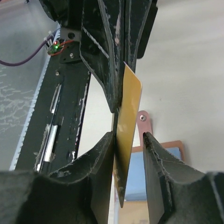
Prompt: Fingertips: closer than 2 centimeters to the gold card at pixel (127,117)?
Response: No.

